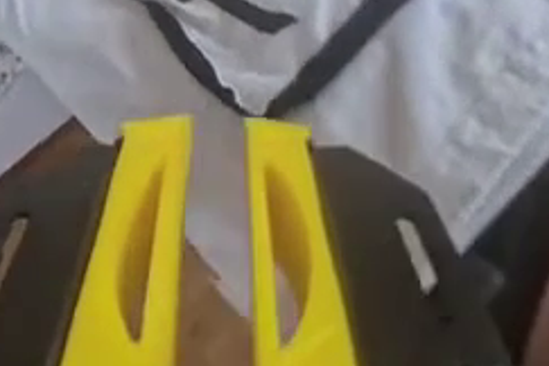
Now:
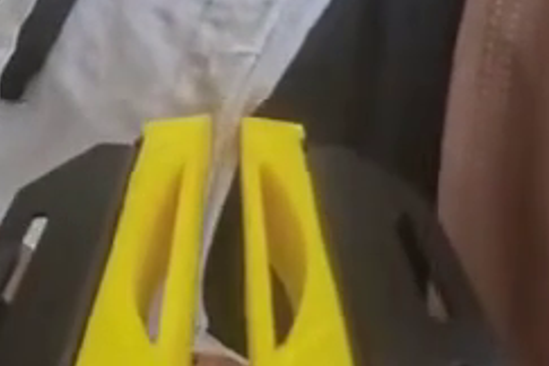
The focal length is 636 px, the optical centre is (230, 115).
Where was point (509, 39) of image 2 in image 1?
out of view
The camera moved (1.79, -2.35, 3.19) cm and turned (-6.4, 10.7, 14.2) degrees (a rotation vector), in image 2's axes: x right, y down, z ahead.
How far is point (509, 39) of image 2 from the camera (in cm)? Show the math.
Same point in image 1: out of view, so can't triangulate
Estimated depth ≈ 16.3 cm
